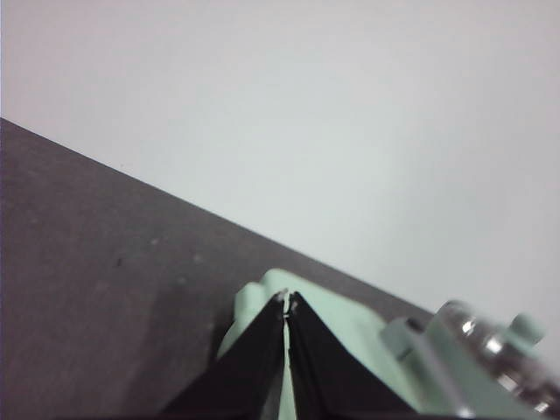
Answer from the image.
- the surface at (259, 188) camera range: 75.3 cm
- the surface at (11, 122)-the surface at (359, 269) closer to camera: the surface at (11, 122)
- true distance the surface at (31, 324) to the surface at (11, 122): 46.7 cm
